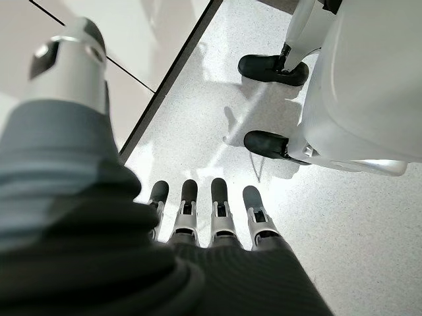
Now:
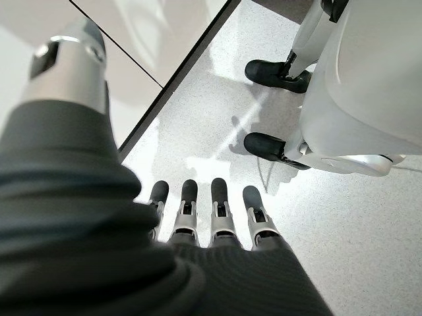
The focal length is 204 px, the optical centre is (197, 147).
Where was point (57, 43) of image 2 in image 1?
on the gripper
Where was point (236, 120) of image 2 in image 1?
[233, 119]
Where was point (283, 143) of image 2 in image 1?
[285, 140]
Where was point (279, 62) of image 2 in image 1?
[273, 55]
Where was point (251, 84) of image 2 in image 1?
[246, 81]
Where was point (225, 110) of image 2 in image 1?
[222, 109]
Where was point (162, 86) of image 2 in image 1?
[153, 91]
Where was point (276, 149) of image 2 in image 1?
[278, 146]
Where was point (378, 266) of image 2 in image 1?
[391, 256]
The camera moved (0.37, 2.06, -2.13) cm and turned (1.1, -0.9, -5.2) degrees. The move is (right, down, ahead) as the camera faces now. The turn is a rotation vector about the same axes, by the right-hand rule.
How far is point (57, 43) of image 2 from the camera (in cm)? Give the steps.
In image 1: it moves with the camera, so can't triangulate
Estimated depth ~ 6.8 cm
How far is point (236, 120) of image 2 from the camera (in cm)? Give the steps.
In image 1: (233, 119)
Lens distortion: small
Without the rotation = (233, 119) rotated by (-1.1, 0.9, 5.2) degrees = (238, 126)
Shift in y = 126 - 120 = 6 px, too small to triangulate
Estimated depth ~ 58.3 cm
